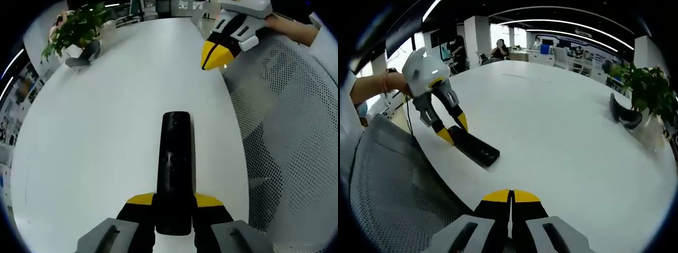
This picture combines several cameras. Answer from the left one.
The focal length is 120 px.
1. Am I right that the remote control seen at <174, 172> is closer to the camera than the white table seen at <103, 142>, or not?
Yes
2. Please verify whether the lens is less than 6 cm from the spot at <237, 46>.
No
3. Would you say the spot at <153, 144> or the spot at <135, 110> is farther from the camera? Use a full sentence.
Comparing the spot at <153, 144> with the spot at <135, 110>, the object at greater depth is the spot at <135, 110>.
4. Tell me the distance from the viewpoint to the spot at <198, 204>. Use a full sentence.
From the lens, the spot at <198, 204> is about 7.7 cm away.
